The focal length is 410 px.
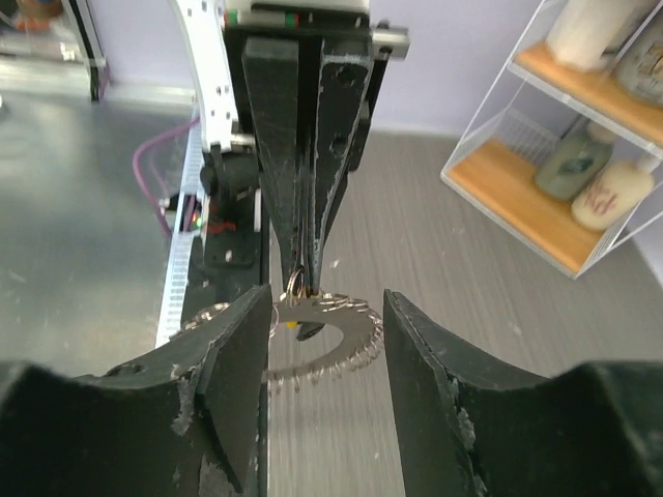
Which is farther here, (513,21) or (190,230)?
(513,21)

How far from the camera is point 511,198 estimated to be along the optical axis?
76.1 centimetres

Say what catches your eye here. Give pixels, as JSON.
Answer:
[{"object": "ring", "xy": [356, 330]}]

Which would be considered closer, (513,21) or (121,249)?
(121,249)

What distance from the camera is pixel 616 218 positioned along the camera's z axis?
28.29 inches

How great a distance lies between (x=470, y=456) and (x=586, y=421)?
31 millimetres

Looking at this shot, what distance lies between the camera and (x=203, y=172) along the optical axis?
1.715 ft

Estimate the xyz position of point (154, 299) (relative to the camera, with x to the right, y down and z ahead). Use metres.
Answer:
(-0.234, 0.068, 0.532)

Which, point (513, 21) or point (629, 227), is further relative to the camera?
point (629, 227)

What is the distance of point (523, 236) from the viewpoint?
2.360 ft

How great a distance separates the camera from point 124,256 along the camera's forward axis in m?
0.559

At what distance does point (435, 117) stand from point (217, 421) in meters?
0.895

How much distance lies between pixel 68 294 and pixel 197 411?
0.545 m

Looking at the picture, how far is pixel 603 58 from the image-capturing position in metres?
0.581

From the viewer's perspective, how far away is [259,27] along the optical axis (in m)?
0.158

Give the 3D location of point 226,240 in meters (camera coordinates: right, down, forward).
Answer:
(-0.156, -0.011, 0.596)

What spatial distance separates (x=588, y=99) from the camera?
21.64 inches

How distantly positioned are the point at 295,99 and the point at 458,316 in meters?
0.510
